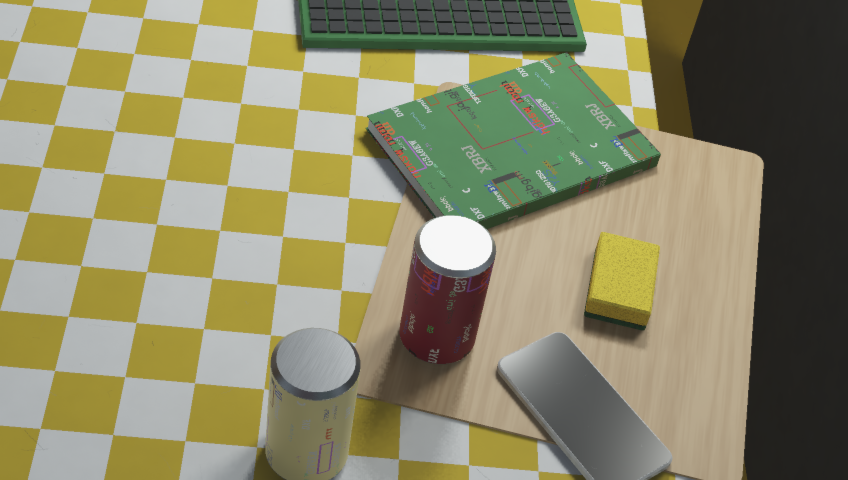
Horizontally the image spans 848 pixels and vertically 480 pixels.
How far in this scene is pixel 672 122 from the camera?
2.580 m

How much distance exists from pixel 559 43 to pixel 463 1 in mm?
114

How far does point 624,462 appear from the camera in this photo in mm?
1121

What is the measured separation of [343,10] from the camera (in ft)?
4.781

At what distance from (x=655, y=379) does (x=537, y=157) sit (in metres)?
0.261

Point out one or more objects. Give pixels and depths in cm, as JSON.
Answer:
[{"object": "can", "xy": [446, 289], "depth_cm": 109.8}, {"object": "phone", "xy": [583, 411], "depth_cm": 115.0}]

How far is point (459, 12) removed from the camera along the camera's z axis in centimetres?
147.4

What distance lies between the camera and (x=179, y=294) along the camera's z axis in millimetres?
1196

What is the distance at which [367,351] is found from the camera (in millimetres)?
1175

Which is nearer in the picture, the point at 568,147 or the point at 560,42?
the point at 568,147

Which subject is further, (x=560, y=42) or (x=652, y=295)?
(x=560, y=42)

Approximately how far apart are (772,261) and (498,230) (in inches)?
34.60

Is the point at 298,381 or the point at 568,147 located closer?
the point at 298,381

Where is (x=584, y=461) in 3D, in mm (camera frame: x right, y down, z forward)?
(129, 178, 1117)

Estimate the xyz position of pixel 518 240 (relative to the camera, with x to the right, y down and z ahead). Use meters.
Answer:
(0.087, 0.000, 1.282)

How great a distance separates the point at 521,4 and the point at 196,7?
0.346m

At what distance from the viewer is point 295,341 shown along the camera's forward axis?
1024 millimetres

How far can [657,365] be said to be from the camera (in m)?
1.203
